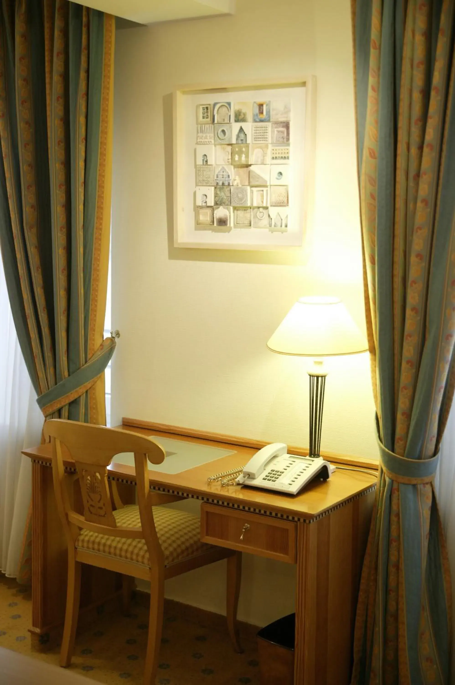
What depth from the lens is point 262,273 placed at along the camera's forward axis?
9.42 ft

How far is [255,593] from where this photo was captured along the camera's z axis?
2.97m

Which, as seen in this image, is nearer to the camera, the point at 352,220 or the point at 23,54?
the point at 352,220

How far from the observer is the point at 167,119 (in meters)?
3.03

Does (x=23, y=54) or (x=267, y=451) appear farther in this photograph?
(x=23, y=54)

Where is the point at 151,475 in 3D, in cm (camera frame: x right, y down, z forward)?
(-25, 43, 256)

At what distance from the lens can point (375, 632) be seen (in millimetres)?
2414

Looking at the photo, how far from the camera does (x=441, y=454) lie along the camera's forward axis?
97.1 inches

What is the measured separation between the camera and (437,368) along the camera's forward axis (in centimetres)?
228

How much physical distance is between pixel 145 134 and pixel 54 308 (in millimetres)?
792

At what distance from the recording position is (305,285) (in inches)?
110

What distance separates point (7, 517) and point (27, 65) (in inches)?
76.3

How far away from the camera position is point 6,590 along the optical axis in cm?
340

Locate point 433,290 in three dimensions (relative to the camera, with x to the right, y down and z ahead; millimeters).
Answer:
(599, -151, 2279)

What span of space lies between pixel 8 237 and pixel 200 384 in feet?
3.38

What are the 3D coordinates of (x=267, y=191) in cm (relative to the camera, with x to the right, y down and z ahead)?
(14, -54, 281)

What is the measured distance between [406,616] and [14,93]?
2486 millimetres

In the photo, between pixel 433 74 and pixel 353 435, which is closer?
pixel 433 74

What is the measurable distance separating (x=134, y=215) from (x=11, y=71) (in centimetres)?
80

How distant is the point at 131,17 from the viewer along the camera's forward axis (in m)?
2.90

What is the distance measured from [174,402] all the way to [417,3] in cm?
169
